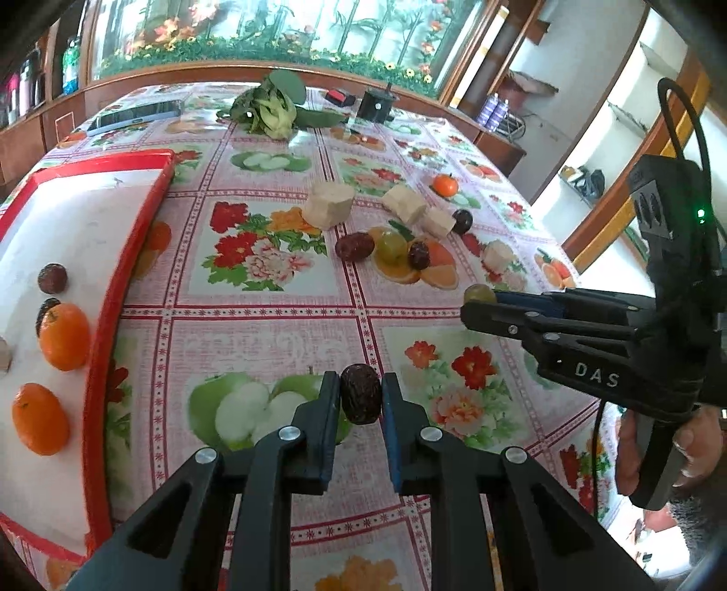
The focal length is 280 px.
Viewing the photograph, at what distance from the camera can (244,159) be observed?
0.244 meters

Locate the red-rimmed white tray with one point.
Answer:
[105, 318]

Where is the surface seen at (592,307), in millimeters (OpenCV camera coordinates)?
(143, 0, 129)

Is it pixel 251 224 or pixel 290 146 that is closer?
pixel 251 224

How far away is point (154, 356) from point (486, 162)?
0.606 meters

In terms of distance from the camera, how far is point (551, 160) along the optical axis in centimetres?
107.3

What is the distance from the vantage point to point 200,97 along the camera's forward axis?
0.331m

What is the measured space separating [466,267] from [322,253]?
0.459 feet

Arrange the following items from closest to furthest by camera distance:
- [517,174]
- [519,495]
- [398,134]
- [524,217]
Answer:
[519,495] < [524,217] < [398,134] < [517,174]

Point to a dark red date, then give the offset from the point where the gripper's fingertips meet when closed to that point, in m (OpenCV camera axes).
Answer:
(360,393), offset (0.000, 0.001, -0.019)

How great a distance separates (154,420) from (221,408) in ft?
0.124

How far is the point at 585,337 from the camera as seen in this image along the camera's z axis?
0.305 feet

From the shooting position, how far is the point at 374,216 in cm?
24.9

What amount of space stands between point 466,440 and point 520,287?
19.3 cm

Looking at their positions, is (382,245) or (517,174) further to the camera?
(517,174)

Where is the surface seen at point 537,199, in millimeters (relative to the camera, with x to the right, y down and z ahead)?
(881, -540, 1119)

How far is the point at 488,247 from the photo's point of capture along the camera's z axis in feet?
0.860

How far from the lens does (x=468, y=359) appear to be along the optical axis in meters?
0.188

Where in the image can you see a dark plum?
(52, 278)

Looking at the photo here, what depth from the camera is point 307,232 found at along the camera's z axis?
20.8cm
